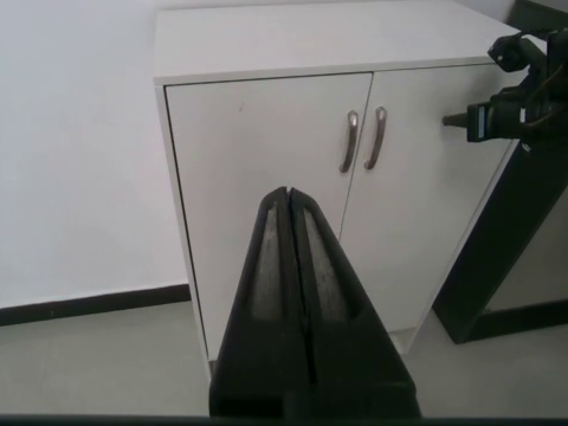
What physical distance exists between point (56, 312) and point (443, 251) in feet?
3.323

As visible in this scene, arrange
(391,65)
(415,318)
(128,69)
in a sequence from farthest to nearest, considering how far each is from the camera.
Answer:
(415,318)
(128,69)
(391,65)

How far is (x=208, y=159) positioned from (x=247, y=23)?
9.07 inches

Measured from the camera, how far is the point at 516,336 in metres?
1.151

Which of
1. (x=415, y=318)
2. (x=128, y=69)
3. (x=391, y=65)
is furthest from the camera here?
(x=415, y=318)

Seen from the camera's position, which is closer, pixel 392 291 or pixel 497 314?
pixel 392 291

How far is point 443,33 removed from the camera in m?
0.571

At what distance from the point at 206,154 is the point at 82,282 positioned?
2.413ft

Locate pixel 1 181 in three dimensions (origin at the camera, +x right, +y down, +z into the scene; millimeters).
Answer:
(-591, -66, 762)

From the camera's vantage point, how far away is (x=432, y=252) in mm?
771

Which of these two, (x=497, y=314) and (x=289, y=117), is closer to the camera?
(x=289, y=117)

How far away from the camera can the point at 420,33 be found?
565 millimetres

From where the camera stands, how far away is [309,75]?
45.3 centimetres

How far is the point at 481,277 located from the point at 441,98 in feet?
1.992

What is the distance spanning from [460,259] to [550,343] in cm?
41.2

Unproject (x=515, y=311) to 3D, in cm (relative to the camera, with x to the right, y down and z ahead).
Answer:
(60.9, 26.2, 105.1)

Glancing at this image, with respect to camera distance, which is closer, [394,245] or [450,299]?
[394,245]

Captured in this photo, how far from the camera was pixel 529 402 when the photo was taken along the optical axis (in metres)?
1.024

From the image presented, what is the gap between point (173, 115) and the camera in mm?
430

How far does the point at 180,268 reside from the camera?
41.33 inches

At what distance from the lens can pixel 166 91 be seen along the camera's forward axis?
412mm

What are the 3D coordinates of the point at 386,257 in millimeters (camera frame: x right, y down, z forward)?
(192, 84, 742)

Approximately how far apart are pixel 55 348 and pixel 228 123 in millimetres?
915
